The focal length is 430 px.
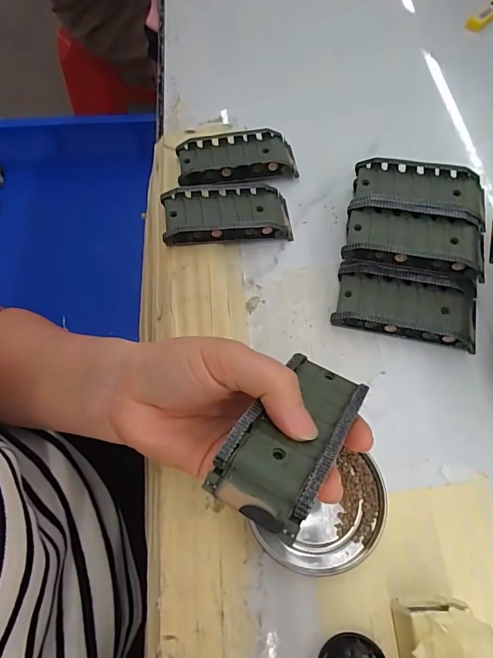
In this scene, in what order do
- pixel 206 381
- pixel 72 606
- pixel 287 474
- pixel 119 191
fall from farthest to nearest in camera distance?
pixel 119 191 > pixel 72 606 > pixel 206 381 > pixel 287 474

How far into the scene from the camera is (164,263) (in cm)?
32.8

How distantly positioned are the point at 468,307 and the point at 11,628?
325 mm

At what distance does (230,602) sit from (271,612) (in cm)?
2.3

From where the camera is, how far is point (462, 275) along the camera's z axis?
0.297 m

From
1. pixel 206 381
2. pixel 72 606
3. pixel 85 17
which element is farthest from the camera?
pixel 85 17

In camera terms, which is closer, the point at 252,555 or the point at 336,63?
the point at 252,555

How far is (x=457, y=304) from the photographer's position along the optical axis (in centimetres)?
29.9

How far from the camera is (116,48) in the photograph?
2.751ft

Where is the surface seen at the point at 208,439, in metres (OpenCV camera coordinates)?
(-0.021, 0.059, 0.232)

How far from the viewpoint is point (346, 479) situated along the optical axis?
0.259 meters

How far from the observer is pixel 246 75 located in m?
0.741

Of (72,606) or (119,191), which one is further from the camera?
(119,191)

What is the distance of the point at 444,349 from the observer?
0.299m

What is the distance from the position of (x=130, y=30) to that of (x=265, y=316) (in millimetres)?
771

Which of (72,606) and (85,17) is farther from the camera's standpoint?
(85,17)

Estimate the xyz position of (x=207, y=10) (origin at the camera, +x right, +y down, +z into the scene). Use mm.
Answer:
(-55, -450, 615)

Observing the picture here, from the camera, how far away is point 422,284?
0.999 ft

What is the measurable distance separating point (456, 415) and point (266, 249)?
0.176 meters

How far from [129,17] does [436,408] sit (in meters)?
0.886

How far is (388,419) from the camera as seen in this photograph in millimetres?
279

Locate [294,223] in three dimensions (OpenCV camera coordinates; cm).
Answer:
(3.8, -8.4, 34.7)

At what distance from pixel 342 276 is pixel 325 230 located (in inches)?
2.01
